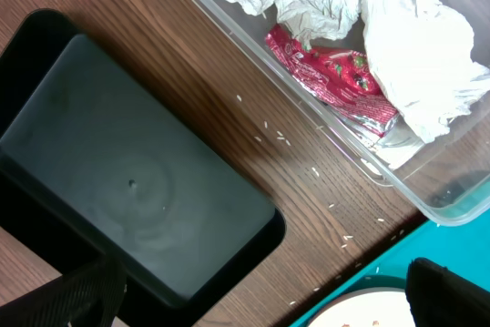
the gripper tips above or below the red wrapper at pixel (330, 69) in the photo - Below
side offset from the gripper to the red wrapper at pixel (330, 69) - Right by 5.0 cm
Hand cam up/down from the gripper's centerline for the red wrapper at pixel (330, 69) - Up
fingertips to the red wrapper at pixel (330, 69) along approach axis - 17.1 cm
